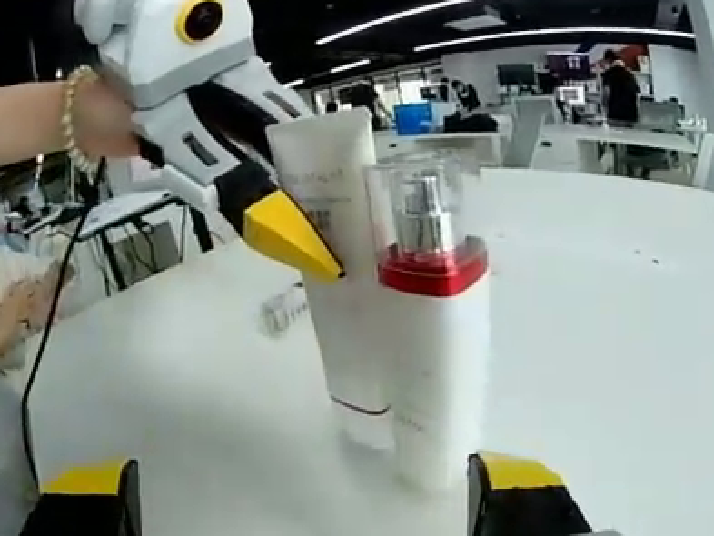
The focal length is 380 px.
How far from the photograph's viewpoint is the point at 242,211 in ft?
0.527

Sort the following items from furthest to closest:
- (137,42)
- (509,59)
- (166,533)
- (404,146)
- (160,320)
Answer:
(509,59) > (404,146) > (160,320) > (166,533) > (137,42)

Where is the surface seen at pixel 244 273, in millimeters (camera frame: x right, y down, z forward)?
(-168, 7, 559)

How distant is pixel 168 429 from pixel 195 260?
47.1 cm

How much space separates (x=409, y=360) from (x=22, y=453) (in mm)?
351

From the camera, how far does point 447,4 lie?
4292 millimetres

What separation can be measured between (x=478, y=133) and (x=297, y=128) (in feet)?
8.354

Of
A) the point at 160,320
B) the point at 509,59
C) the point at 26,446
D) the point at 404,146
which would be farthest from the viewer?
the point at 509,59

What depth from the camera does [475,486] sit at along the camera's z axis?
0.311 ft

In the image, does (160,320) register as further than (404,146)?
No

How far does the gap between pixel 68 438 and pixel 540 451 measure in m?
0.364

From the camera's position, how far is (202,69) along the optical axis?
0.556 feet

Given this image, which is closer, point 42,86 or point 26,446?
point 42,86

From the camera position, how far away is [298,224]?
0.543ft

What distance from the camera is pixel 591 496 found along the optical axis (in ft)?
0.493

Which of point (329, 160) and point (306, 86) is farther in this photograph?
point (306, 86)

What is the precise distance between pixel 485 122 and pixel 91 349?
8.678 feet

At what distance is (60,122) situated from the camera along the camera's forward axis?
7.14 inches

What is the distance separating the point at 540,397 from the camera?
23.2 centimetres

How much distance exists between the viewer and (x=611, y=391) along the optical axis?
0.713 ft

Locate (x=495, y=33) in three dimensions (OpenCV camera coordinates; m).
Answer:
(2.239, -3.602, 4.856)

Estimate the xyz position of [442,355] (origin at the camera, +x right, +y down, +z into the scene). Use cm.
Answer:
(3.4, 3.3, 14.4)

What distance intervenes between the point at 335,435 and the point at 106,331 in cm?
38.8
